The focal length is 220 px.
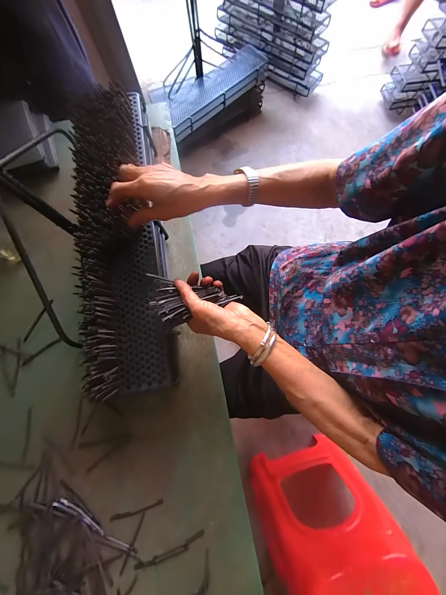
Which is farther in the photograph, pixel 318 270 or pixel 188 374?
pixel 188 374

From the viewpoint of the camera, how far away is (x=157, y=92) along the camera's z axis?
136.3cm

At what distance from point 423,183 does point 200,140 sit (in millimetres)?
1351

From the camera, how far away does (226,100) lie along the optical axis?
1.16m

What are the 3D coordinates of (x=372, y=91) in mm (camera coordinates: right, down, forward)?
(954, -1309, 1387)

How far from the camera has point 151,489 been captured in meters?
0.40

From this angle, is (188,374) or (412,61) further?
(412,61)

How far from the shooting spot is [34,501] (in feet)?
1.25

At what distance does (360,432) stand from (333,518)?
69.2 centimetres

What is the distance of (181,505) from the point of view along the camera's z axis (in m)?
0.39

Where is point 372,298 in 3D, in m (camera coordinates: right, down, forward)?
(0.176, 0.001, 0.257)

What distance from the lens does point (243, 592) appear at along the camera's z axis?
37.9 centimetres

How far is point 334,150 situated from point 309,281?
1365 mm

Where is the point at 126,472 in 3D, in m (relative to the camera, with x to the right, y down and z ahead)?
(-0.177, 0.320, 0.400)

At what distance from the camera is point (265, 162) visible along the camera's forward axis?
49.73 inches

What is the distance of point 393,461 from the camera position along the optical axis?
0.793 feet

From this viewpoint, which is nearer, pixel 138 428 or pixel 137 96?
pixel 138 428

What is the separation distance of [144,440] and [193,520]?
16.0 centimetres

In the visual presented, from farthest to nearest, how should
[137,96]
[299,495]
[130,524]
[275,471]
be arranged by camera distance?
[275,471] → [299,495] → [137,96] → [130,524]

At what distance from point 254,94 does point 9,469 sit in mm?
1817

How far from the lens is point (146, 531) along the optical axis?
37.4 cm

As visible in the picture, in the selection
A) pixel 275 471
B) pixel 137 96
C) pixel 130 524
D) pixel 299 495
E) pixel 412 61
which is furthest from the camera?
pixel 412 61

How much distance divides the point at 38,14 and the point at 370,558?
1408 mm
